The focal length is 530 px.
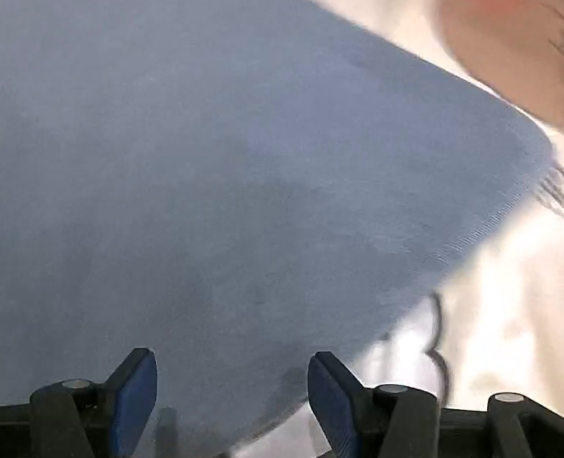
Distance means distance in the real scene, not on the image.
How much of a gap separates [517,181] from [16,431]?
0.20m

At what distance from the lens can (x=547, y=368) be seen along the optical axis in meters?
0.18

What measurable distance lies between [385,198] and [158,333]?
0.344 feet

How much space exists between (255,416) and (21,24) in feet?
1.05

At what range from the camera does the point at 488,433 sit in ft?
0.25

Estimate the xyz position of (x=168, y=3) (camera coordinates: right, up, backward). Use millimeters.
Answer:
(-70, 142, -307)

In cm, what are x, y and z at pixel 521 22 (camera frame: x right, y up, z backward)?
(16.2, 13.6, -30.8)

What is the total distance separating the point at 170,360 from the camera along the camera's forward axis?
0.621 ft

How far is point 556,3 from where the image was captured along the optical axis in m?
0.31

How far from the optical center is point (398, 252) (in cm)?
20.4

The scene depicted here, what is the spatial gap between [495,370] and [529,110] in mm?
152

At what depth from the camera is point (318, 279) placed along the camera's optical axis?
7.90 inches

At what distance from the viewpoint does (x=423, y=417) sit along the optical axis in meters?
0.08

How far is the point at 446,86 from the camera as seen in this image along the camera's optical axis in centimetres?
23.2

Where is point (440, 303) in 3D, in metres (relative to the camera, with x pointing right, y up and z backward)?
(0.063, -0.029, -0.204)

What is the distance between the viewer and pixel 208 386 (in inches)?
7.20

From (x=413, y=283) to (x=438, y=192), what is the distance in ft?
0.13

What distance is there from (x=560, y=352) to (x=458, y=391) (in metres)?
0.04
